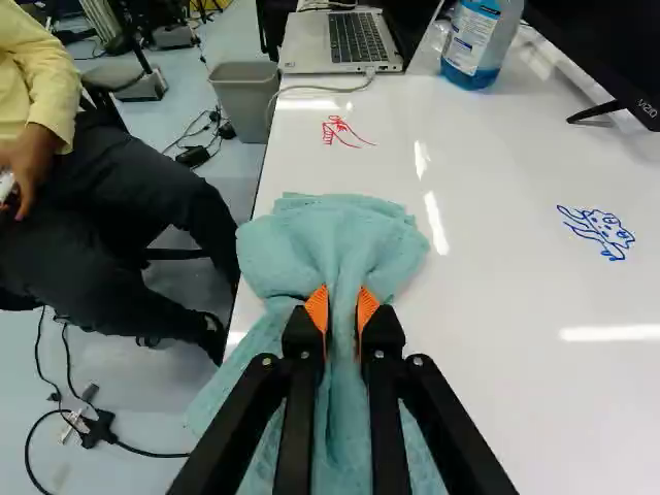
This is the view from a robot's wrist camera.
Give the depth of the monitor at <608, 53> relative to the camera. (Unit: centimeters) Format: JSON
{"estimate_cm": 32.9}

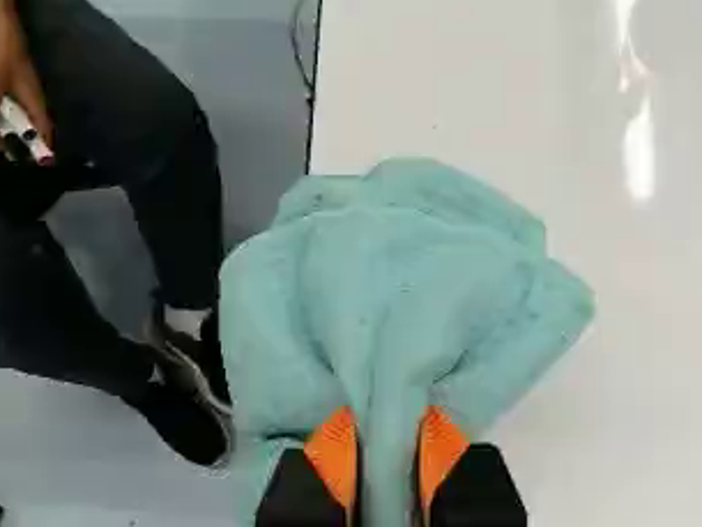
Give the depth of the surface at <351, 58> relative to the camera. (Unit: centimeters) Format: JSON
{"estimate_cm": 42.3}

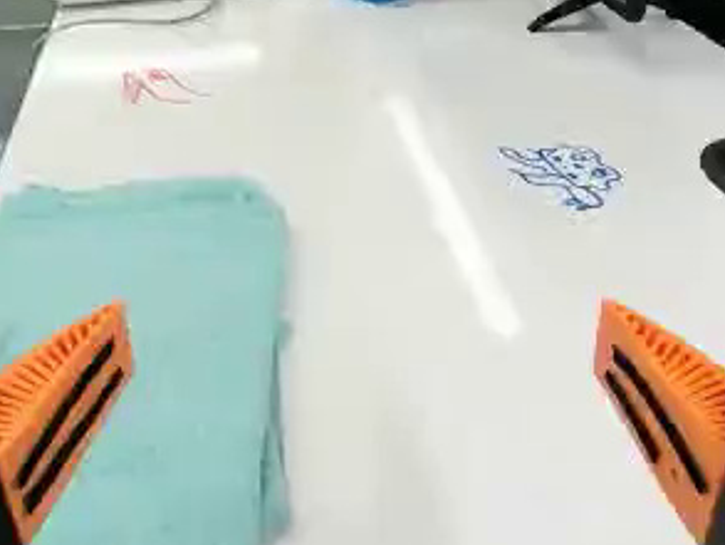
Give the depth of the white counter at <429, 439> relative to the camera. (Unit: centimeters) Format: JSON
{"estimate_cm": 26.3}

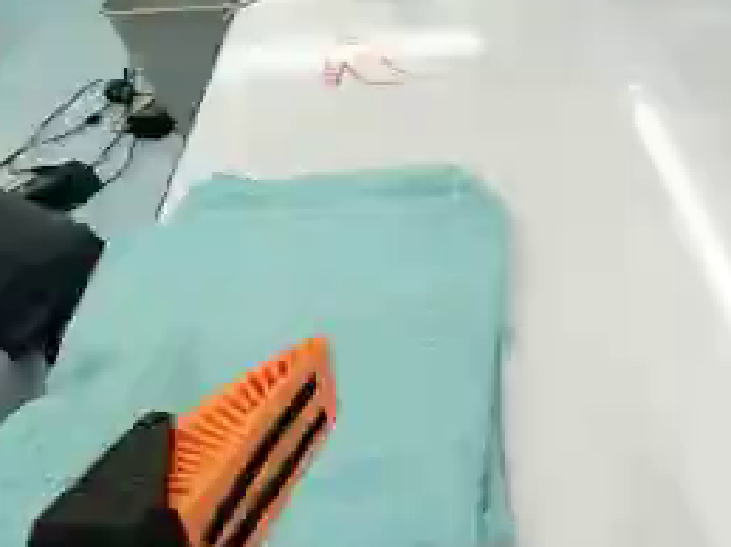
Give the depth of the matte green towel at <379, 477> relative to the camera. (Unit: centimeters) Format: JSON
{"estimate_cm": 24.6}

